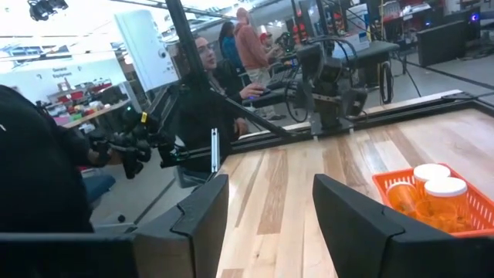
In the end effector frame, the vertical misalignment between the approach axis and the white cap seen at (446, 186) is 11.7cm down.
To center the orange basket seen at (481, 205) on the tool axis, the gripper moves 28.9cm right and 13.4cm down.
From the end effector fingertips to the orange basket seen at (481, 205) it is 36.4cm.
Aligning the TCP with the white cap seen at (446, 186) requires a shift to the right.
